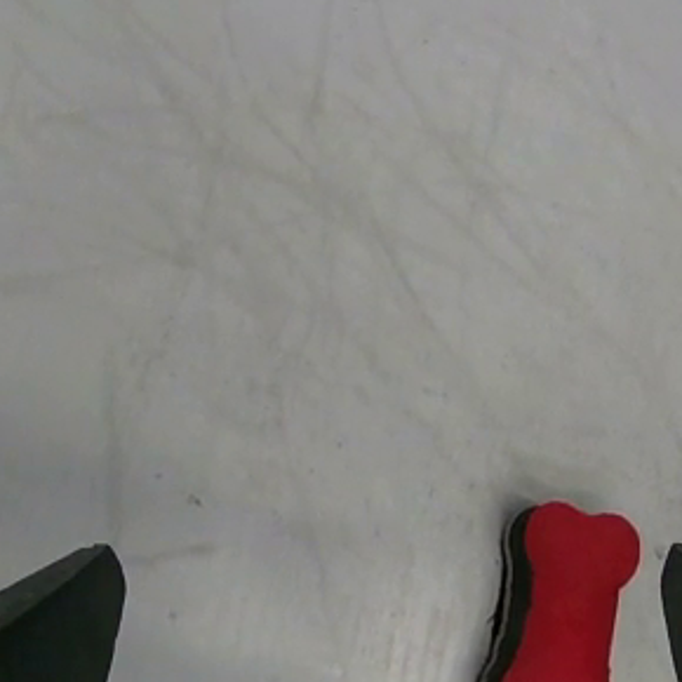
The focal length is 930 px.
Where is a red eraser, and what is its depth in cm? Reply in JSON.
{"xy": [570, 558], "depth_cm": 27.7}
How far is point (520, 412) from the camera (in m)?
0.299
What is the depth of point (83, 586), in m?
0.133
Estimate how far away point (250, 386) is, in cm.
27.7
